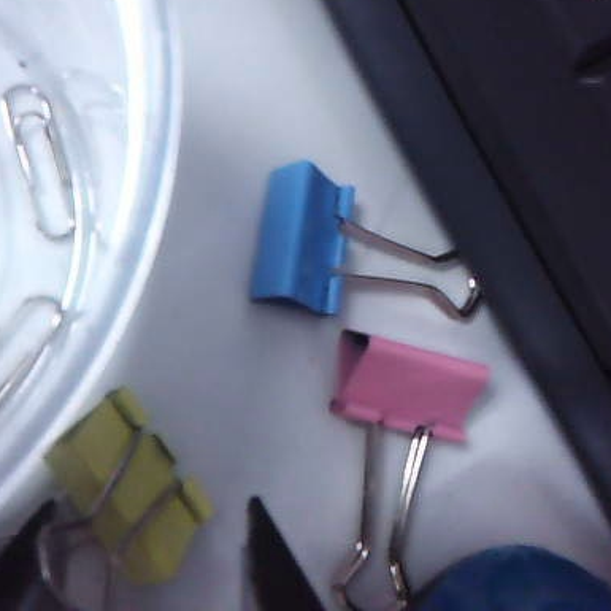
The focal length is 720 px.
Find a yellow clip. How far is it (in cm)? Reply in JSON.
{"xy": [127, 486], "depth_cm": 11.1}
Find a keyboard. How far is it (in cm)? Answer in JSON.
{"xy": [568, 88], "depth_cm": 13.8}
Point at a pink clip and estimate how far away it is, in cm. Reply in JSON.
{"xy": [410, 391], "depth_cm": 13.2}
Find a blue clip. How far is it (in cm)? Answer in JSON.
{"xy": [302, 256], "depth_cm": 12.8}
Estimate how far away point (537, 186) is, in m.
0.14
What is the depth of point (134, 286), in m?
0.13
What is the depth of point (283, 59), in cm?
14.5
